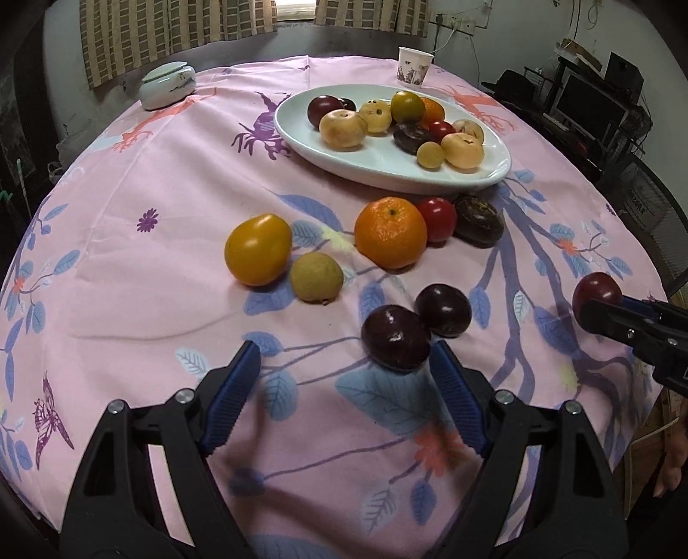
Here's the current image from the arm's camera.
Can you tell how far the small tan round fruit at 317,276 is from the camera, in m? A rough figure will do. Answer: 0.14 meters.
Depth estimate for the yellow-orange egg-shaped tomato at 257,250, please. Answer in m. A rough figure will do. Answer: 0.13 meters.
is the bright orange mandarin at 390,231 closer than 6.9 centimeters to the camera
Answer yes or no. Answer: No.
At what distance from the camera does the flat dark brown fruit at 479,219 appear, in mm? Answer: 170 millimeters.
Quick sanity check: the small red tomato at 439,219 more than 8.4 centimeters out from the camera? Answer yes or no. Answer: Yes.
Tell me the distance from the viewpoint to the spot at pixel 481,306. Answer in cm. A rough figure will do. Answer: 15 centimeters.
